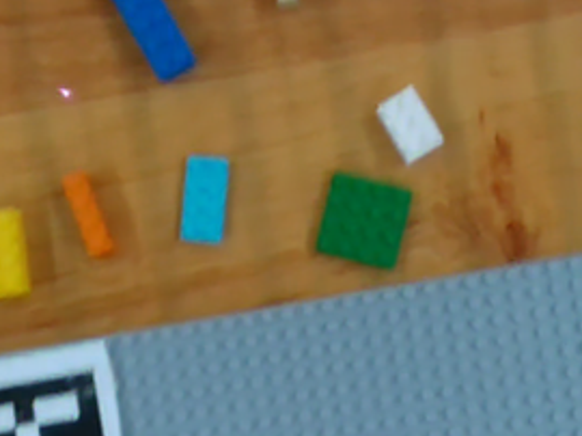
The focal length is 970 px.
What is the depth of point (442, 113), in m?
0.371
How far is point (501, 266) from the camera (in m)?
0.369
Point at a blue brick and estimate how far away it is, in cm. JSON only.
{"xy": [147, 18], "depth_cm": 36.3}
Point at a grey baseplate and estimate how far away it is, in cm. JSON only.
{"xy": [546, 393], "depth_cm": 36.6}
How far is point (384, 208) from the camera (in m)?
0.368
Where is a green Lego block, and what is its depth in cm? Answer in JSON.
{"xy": [369, 206], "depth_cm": 36.8}
